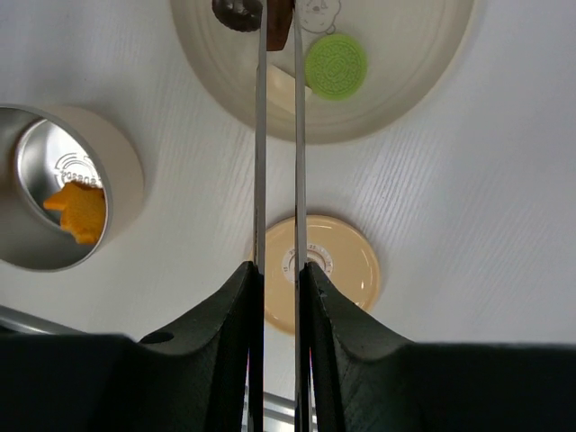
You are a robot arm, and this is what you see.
- At what distance from the camera does the spot at pixel 352,22 appear?
- Around 24.3 cm
- So how far away from us is the spot at pixel 507,203 in this picture?
- Around 28.2 cm
- how far away is the spot at pixel 140,166 from the camera in this shot
- Around 28.3 cm
- How far back from the lens is the spot at pixel 534,57?
- Around 24.7 cm
